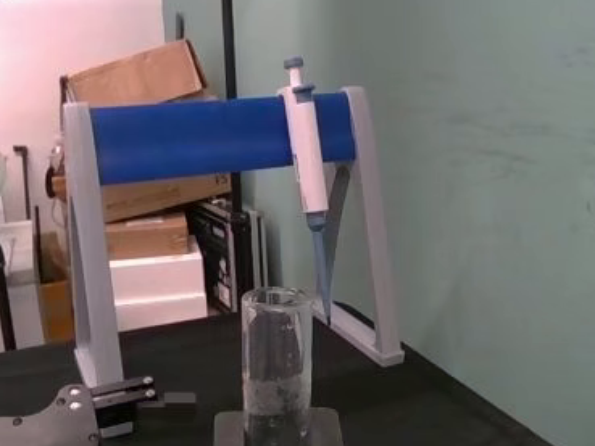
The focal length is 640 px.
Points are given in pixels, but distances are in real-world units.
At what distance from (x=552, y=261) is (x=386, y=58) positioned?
1.571ft

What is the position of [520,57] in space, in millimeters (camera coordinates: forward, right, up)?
(868, 295, 222)

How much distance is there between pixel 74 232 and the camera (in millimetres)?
543

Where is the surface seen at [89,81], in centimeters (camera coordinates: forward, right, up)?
(169.2, -57.2, 39.1)

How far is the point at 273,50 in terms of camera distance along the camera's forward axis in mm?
1596

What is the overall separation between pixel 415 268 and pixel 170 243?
82.4 centimetres

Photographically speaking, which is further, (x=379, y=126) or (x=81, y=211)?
(x=379, y=126)

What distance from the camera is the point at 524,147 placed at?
0.887m

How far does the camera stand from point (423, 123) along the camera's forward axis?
108.1 cm

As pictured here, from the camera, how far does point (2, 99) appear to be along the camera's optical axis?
7.917 feet

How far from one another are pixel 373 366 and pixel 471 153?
45.3 cm

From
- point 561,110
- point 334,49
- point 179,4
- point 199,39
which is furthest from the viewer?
point 179,4

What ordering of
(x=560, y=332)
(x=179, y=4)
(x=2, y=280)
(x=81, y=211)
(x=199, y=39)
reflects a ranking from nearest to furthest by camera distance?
(x=81, y=211) < (x=560, y=332) < (x=2, y=280) < (x=199, y=39) < (x=179, y=4)

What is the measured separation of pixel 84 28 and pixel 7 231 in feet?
4.474

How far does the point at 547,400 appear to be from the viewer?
0.924m

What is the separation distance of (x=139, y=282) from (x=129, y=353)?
1032 millimetres

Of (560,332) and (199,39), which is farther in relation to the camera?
(199,39)

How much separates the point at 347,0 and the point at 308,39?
18.3cm

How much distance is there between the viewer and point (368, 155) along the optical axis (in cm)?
65.3

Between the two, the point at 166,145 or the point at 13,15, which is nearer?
the point at 166,145

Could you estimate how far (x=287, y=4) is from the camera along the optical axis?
148.2 cm

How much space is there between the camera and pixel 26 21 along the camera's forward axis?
2397 mm

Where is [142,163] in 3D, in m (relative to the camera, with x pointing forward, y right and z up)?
(0.550, -0.137, 0.053)
